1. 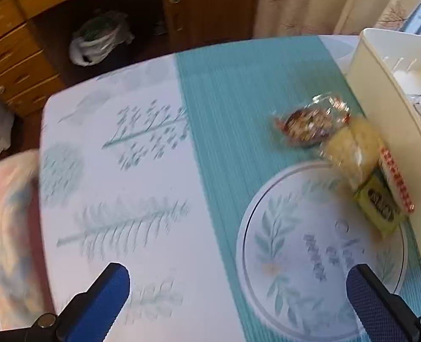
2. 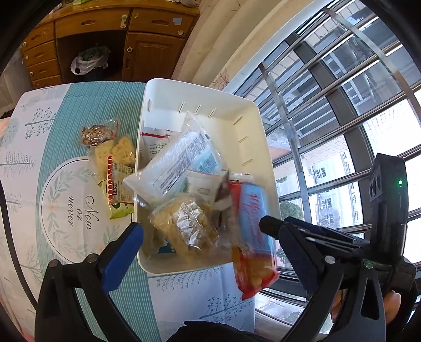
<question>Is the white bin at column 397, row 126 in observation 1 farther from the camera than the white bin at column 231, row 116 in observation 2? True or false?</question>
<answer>False.</answer>
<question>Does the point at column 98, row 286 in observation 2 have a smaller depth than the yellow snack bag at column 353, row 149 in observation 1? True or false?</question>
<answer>True.</answer>
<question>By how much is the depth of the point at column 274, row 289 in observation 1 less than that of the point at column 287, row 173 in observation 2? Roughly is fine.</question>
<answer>22 centimetres.</answer>
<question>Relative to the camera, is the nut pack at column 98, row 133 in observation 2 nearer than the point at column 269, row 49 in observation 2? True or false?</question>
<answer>True.</answer>
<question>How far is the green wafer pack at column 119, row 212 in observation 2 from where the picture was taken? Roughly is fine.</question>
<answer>Approximately 23 centimetres.</answer>
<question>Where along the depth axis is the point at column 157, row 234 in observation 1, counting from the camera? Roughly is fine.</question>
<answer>Approximately 26 centimetres.</answer>
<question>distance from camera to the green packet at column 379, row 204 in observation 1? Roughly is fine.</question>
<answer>Approximately 24 centimetres.</answer>
